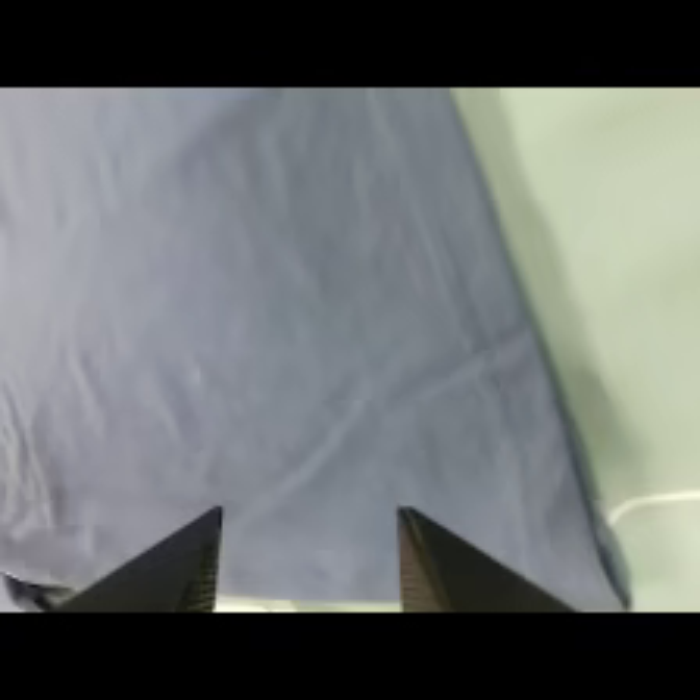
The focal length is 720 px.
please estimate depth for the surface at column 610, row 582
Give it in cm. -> 18.3 cm.
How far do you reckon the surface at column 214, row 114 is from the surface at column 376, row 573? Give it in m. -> 0.164 m.
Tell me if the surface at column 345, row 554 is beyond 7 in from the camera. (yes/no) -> Yes.
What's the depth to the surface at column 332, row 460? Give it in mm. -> 245 mm.
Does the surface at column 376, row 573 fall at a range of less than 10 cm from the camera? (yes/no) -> No.
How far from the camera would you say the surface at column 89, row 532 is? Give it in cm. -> 41.0 cm.
